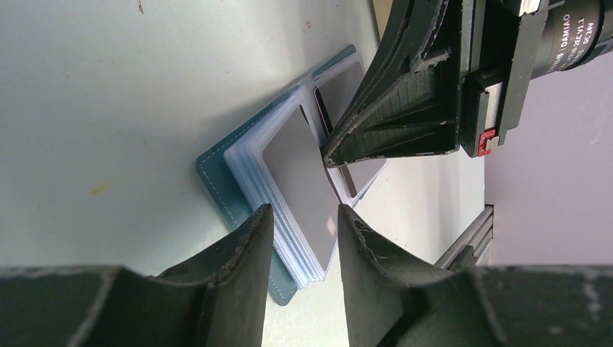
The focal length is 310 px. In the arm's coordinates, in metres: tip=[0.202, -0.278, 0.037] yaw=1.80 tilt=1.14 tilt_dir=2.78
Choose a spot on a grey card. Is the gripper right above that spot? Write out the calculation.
Grey card: pixel (290, 155)
Spot straight below the gripper: (284, 209)
Error right in the image ~ 0.010 m
Error up in the image ~ 0.028 m
Image right, in the arm's axes = (cos(yaw), sin(yaw)) = (cos(1.80), sin(1.80)) = (-0.227, 0.974)
Image up, in the arm's axes = (-sin(yaw), cos(yaw)) = (-0.974, -0.227)
Move = error right * image right + error up * image up = 0.010 * (-0.227, 0.974) + 0.028 * (-0.974, -0.227) = (-0.030, 0.003) m
Target = tip + move = (0.202, -0.278) + (-0.030, 0.003) = (0.172, -0.275) m
Length of the move = sqrt((-0.030)**2 + 0.003**2) = 0.030 m
Lined up (within 0.02 m)? 0.030 >= 0.02, so no
